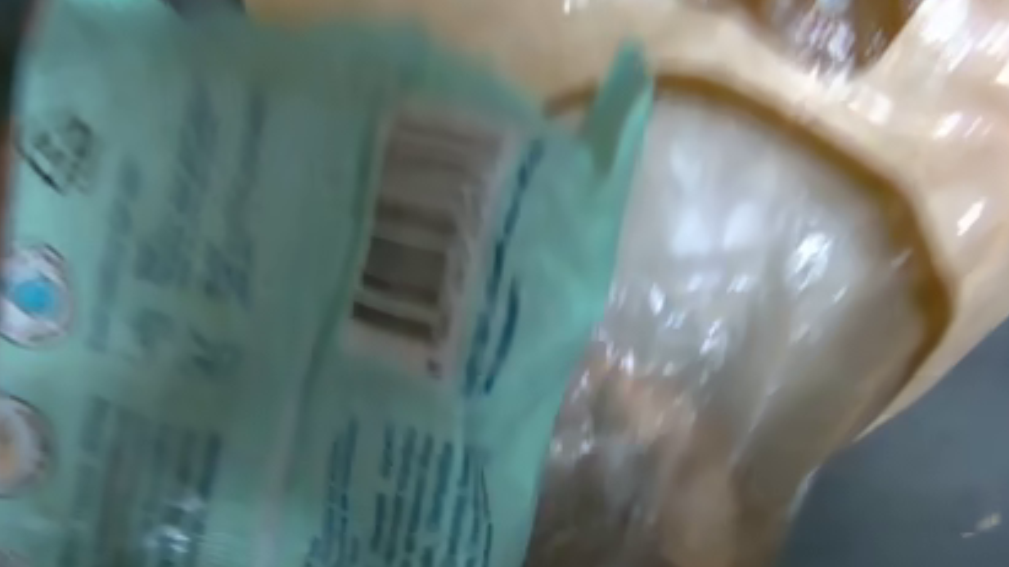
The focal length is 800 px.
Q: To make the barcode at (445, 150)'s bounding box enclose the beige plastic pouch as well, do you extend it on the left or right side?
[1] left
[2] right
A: 2
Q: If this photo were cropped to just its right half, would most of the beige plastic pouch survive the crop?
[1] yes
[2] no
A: 1
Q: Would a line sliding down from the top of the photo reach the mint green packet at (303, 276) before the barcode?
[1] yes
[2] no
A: 2
